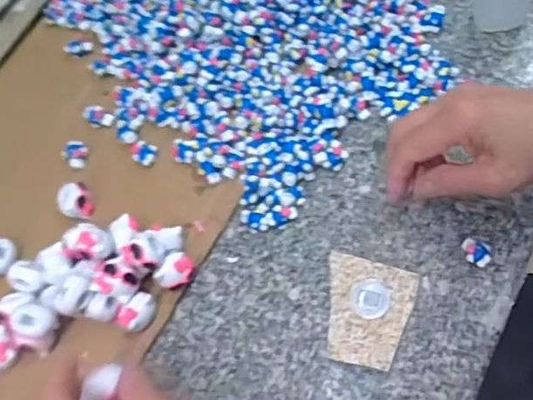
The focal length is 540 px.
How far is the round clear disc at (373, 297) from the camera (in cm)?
36.6
